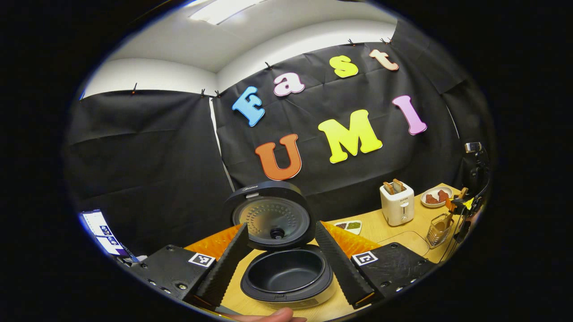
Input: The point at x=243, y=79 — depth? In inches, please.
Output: The camera is 41 in from the point at x=243, y=79.
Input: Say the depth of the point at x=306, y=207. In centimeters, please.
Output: Roughly 29 cm from the viewpoint.
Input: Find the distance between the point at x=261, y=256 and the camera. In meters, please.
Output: 0.33 m, roughly.
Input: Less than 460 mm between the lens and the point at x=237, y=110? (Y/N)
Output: N
